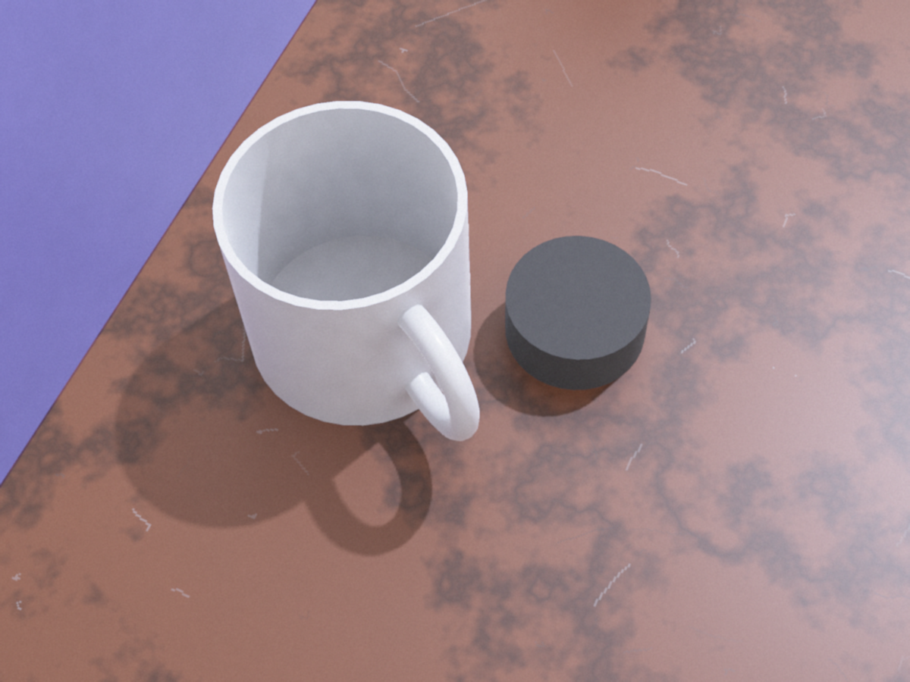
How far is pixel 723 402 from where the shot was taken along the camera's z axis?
521mm

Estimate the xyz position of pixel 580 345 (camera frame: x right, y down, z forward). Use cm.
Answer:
(4.5, 0.2, 50.7)

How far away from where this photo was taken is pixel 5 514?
50.6 cm

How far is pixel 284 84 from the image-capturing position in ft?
1.98

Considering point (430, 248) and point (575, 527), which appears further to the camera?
point (430, 248)

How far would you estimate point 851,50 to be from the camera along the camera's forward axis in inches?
23.76

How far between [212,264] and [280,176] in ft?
0.22

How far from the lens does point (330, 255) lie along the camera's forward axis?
1.814 feet

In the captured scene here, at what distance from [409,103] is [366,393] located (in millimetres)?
153

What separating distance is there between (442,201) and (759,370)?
0.443ft

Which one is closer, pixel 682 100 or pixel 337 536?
pixel 337 536

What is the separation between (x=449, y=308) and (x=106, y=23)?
50.2cm

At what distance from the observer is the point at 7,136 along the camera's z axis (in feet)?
2.74

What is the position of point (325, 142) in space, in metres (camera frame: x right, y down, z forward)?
(-0.046, -0.071, 0.504)

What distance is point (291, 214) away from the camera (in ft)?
1.74

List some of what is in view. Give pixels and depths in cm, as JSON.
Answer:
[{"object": "cylinder", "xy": [576, 312], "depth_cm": 51.4}]

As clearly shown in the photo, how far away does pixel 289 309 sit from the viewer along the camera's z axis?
0.45m
